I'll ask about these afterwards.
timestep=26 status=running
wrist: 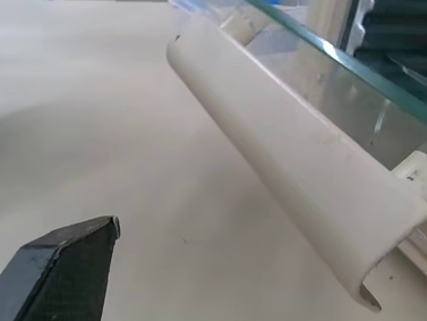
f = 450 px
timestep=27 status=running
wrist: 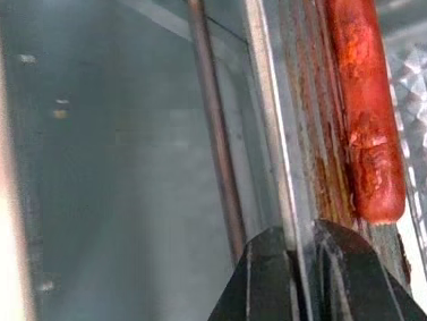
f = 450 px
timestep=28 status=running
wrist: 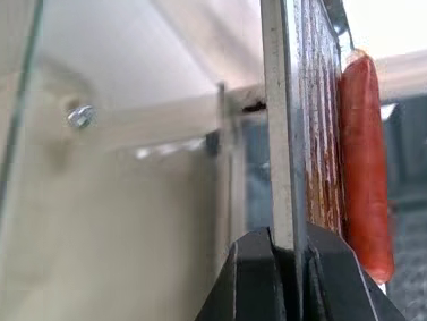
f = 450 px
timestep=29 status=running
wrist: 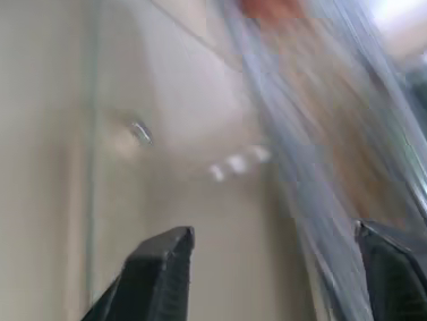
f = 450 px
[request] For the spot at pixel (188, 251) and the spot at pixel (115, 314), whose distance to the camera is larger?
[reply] The spot at pixel (188, 251).
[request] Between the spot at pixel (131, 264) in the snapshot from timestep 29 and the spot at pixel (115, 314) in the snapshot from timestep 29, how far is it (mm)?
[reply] 11 millimeters.
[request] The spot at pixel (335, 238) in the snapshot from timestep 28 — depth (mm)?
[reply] 75 millimeters.
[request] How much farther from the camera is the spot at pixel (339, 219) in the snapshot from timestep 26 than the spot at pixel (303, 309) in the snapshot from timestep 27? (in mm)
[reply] 24 millimeters.
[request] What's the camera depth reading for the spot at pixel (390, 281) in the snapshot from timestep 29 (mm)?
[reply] 76 millimeters.
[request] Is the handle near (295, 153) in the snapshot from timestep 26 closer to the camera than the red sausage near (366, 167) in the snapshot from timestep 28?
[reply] Yep.
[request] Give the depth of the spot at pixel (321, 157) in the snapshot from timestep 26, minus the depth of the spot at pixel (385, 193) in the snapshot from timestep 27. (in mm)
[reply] -28 millimeters.
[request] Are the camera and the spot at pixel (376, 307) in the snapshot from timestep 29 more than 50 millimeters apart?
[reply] Yep.
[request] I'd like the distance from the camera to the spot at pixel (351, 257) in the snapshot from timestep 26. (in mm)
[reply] 93 millimeters.
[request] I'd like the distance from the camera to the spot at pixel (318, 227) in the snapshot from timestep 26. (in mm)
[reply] 102 millimeters.
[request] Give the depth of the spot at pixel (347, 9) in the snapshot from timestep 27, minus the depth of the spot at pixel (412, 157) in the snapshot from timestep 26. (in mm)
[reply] 47 millimeters.
